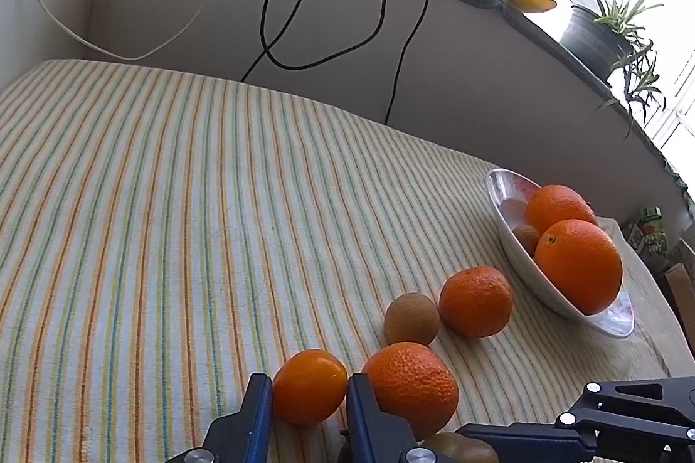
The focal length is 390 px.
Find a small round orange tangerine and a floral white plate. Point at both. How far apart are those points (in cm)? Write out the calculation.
Small round orange tangerine: pixel (308, 386), depth: about 11.5 cm
Floral white plate: pixel (507, 187), depth: about 29.4 cm
Difference across the image: about 20.6 cm
Depth difference = 29.4 - 11.5 = 17.9 cm
Total distance = sqrt(difference across the image^2 + depth difference^2) = sqrt(20.6^2 + 17.9^2) = 27.3 cm
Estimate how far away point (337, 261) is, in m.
0.19
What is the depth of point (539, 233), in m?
0.27
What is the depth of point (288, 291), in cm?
16.7
